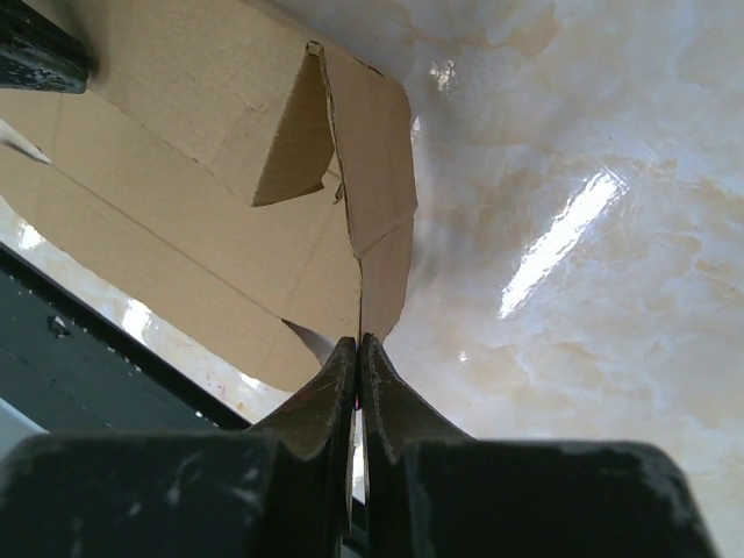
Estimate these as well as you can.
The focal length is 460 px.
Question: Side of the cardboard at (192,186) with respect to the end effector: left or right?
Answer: For the cardboard at (192,186), it's left.

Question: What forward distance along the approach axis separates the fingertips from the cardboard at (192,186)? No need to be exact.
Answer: 5 inches.

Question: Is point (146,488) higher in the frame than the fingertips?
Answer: No.

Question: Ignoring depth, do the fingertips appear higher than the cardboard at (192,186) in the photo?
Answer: No.

